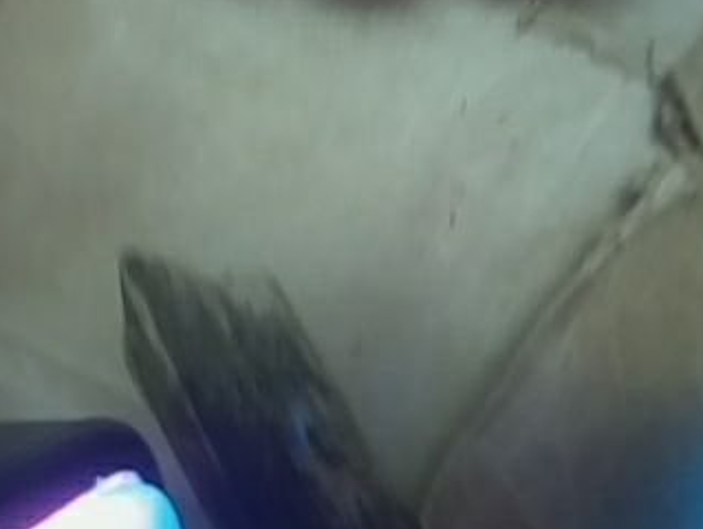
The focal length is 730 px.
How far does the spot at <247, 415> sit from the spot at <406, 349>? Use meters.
Around 0.027m
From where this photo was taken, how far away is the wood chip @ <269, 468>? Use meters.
Around 0.117m
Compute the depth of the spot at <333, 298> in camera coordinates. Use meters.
Around 0.116m
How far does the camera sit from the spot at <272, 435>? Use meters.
Around 0.117m
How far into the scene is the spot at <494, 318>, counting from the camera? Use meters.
Around 0.115m
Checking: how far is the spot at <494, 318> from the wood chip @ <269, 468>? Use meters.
Around 0.042m
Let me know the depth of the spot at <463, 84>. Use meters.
Around 0.110m
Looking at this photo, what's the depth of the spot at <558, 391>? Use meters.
Around 0.109m
